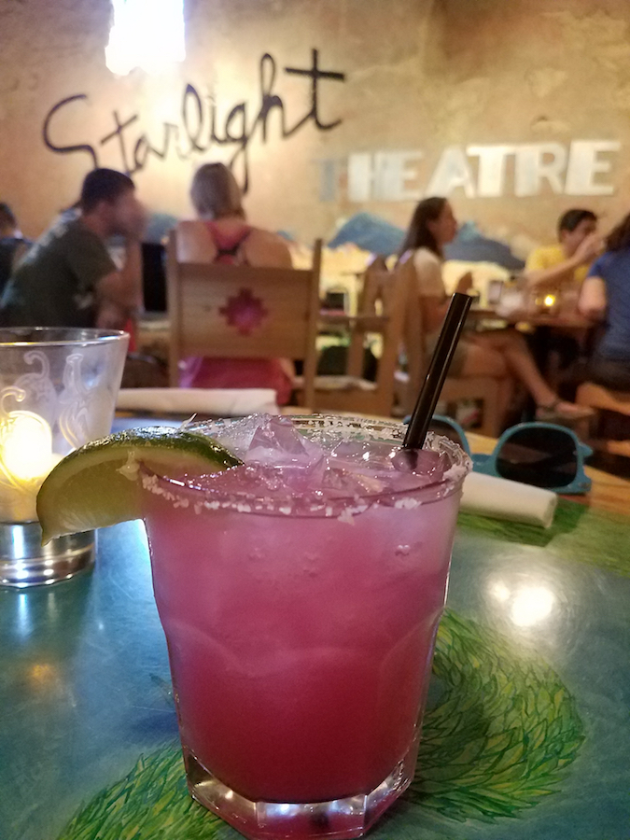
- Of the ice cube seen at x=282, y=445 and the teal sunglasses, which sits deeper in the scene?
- My answer is the teal sunglasses.
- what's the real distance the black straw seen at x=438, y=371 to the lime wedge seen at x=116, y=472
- Best guess: 0.093 meters.
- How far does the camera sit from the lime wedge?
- Around 0.264 meters.
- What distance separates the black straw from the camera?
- 0.271 meters.
